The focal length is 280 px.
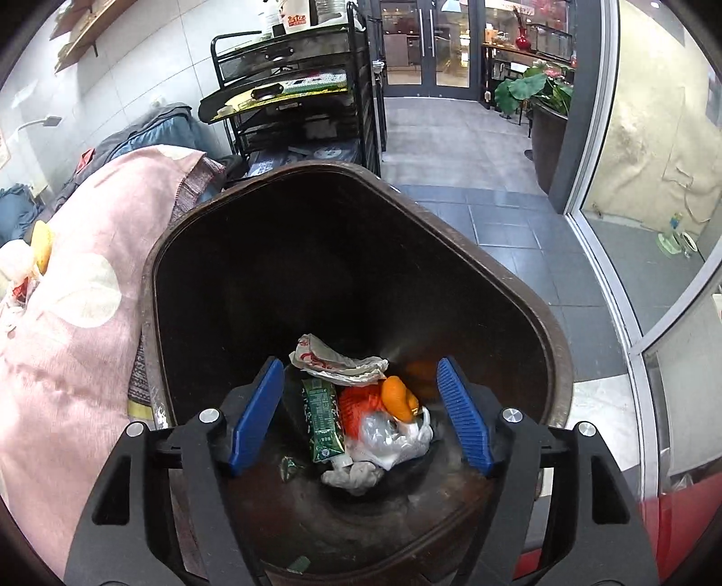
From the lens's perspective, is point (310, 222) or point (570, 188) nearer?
point (310, 222)

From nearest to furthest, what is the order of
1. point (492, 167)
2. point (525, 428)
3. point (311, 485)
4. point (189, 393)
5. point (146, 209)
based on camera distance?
point (525, 428), point (189, 393), point (146, 209), point (311, 485), point (492, 167)

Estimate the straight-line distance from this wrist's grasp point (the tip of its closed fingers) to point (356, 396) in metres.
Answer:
0.261

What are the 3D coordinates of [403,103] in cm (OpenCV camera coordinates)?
(53.9, -246.5, 300.5)

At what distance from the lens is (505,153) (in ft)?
6.273

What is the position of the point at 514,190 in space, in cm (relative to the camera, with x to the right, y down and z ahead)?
(99.6, -66.3, 153.7)

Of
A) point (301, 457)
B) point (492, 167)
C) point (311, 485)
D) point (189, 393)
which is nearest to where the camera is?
point (189, 393)

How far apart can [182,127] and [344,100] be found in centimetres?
76.3

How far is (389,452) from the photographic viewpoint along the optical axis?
0.300 meters

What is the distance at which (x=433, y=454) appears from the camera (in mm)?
326

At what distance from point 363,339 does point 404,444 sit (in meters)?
0.187

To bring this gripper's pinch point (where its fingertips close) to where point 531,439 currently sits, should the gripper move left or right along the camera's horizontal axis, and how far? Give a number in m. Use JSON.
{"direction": "right", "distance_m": 0.046}

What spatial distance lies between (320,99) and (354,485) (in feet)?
2.521

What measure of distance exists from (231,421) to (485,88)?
14.293 ft

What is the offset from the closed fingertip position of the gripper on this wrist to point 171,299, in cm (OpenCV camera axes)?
(-15.4, -3.0, 5.6)

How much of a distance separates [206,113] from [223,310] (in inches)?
39.28

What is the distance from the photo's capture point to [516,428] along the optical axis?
0.207ft

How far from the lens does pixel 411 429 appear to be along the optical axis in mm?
329

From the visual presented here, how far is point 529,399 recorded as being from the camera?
0.124 metres

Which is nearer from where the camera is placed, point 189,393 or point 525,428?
point 525,428

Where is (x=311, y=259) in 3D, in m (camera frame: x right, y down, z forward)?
(-0.059, -0.037, 0.317)

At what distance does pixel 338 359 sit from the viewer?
397 millimetres

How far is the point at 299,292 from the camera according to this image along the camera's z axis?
34.8 cm

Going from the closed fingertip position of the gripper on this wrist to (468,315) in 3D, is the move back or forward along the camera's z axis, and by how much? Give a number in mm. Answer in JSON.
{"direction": "forward", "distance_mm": 55}

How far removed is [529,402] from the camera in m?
0.123

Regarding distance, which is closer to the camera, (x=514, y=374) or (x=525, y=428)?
(x=525, y=428)

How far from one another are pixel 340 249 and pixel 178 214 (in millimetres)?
201
